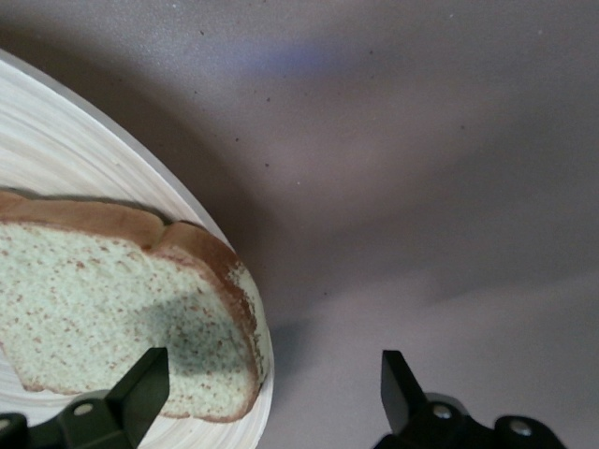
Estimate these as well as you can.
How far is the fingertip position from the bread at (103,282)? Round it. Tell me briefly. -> The bread at (103,282) is located 8 cm from the end effector's fingertips.
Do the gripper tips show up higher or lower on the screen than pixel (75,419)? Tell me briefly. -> In the camera image, the gripper tips appear higher than pixel (75,419).
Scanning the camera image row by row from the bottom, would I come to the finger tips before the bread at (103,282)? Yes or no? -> Yes.
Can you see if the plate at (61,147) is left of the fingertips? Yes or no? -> yes
